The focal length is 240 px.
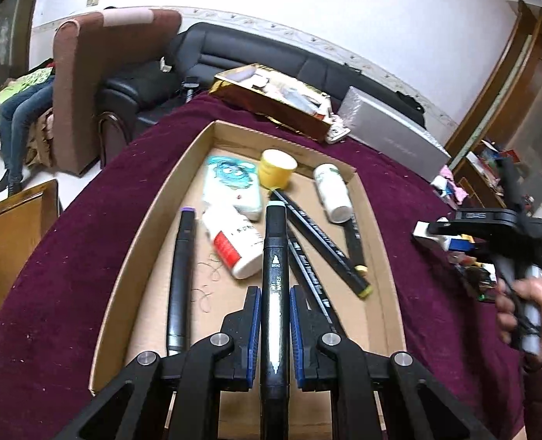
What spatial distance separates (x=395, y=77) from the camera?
1.346m

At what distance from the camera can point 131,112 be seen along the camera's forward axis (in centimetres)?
92.4

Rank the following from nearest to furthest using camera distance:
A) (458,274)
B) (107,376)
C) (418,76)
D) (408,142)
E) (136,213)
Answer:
(107,376) → (136,213) → (458,274) → (408,142) → (418,76)

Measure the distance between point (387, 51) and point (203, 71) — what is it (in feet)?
4.140

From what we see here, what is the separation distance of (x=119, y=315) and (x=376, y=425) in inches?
5.27

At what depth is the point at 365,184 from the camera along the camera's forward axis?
1.250 feet

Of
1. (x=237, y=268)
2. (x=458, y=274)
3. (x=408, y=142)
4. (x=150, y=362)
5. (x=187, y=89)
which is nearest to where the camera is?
(x=150, y=362)

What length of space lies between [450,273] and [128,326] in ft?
1.419

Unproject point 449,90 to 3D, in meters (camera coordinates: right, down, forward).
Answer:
(1.402, -1.059, 1.279)

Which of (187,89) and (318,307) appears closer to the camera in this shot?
(318,307)

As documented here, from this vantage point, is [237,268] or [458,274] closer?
[237,268]

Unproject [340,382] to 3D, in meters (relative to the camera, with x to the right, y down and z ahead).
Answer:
(0.020, 0.047, 0.056)

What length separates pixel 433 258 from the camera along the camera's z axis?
313mm

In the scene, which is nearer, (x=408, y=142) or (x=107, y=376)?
(x=107, y=376)

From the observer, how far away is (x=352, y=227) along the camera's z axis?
0.258m

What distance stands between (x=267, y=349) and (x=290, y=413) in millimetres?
77

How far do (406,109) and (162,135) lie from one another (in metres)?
1.672

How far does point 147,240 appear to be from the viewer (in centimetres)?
14.8

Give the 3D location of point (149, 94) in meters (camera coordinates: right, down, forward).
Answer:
(-0.591, -0.626, 0.941)

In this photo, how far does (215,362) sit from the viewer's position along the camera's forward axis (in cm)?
6.7

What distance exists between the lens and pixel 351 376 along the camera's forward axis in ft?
0.185

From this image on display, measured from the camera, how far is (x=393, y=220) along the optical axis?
1.106 feet

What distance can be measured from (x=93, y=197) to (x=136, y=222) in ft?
0.184
